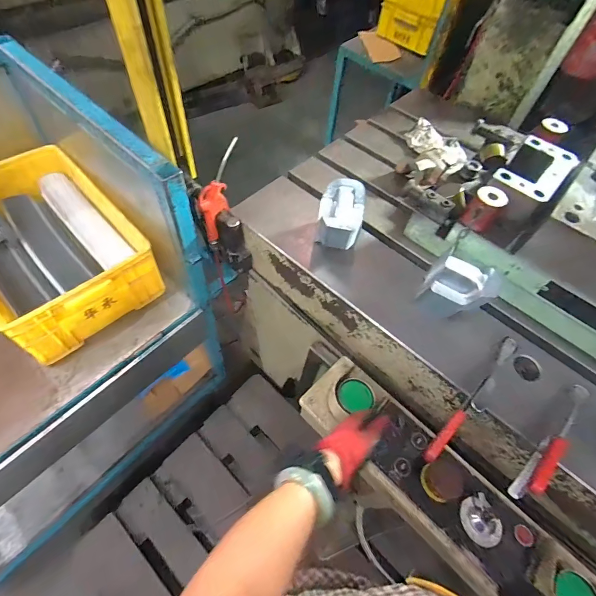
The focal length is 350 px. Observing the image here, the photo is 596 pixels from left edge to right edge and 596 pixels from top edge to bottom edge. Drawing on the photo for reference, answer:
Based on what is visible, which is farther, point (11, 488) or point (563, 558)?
point (11, 488)

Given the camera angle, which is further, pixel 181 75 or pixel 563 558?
pixel 181 75

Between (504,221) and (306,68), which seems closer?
(504,221)

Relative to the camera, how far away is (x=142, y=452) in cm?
118.9

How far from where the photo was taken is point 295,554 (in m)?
0.361

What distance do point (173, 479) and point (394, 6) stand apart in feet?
6.276

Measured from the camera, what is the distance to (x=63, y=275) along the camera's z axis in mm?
803

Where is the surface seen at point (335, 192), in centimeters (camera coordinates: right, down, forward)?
(6.9, -19.9, 65.4)

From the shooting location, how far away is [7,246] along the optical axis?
0.818 m

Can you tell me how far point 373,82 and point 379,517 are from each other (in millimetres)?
1545

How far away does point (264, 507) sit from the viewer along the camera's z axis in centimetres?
37.0

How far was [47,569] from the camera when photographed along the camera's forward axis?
1014 mm

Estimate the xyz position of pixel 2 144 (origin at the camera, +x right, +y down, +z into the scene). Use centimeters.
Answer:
(-89.5, -46.4, 103.0)

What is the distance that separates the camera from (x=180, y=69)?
2.289 m

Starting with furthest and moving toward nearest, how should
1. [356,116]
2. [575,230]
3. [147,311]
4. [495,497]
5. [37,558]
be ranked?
[356,116] → [37,558] → [147,311] → [495,497] → [575,230]

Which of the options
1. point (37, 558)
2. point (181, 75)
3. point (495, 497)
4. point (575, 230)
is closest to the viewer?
point (575, 230)

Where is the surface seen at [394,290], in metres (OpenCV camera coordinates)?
(0.190, -0.016, 0.699)

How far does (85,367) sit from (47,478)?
58.8 centimetres

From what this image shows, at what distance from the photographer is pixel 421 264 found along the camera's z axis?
0.717m

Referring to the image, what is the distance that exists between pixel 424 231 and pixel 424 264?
0.066 meters

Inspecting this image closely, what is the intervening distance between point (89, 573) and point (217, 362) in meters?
0.695

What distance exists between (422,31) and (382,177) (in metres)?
0.903

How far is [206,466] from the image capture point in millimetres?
1211
